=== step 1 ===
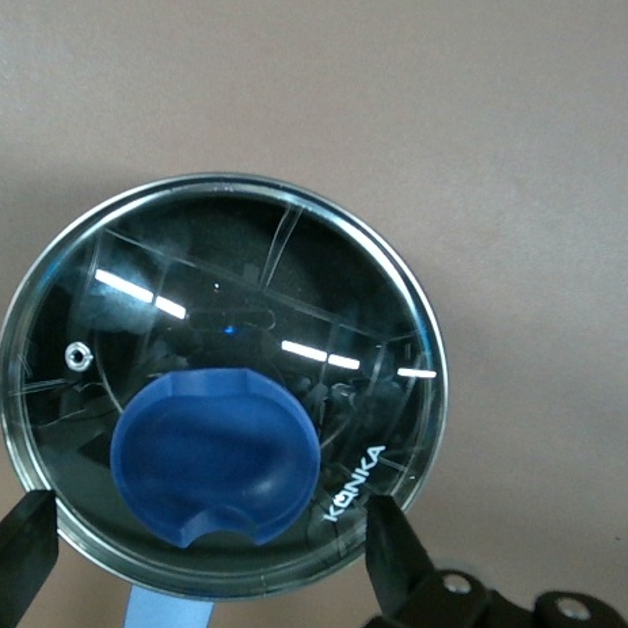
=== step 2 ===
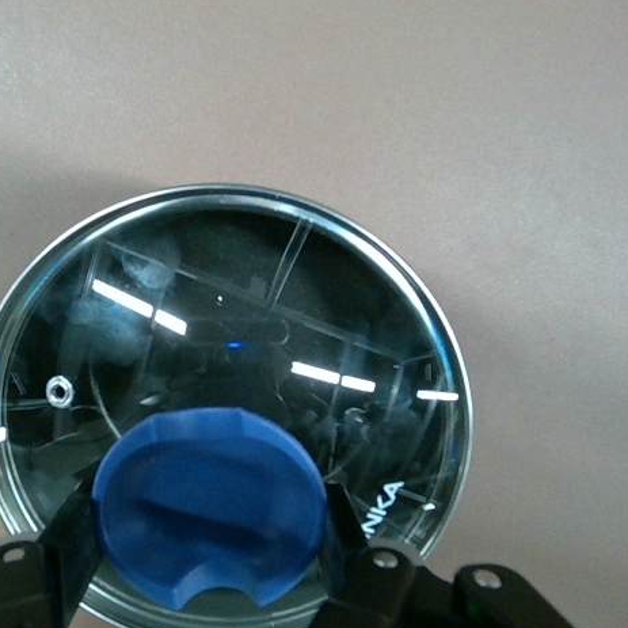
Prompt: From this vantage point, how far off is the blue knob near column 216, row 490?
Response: approximately 140 millimetres

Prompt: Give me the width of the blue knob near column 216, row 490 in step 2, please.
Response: approximately 60 millimetres

